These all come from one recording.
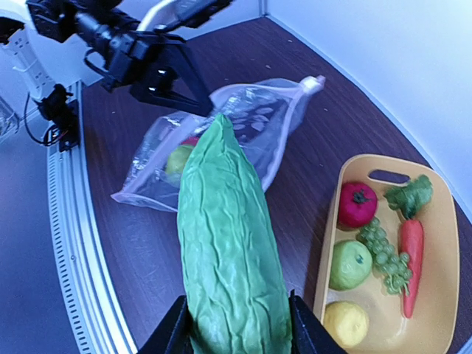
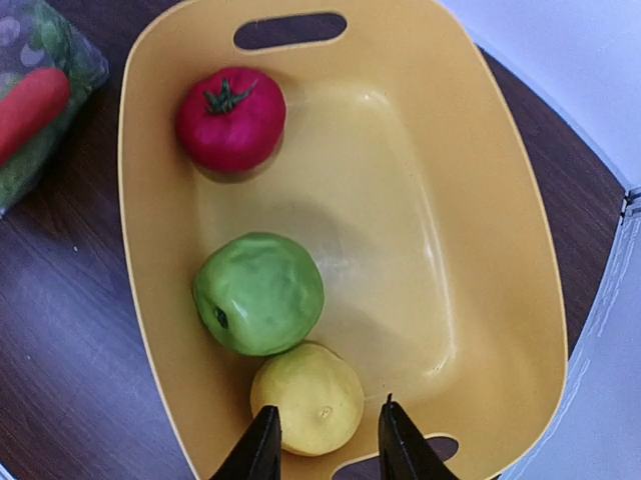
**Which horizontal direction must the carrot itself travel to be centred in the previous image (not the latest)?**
left

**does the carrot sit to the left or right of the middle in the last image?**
left

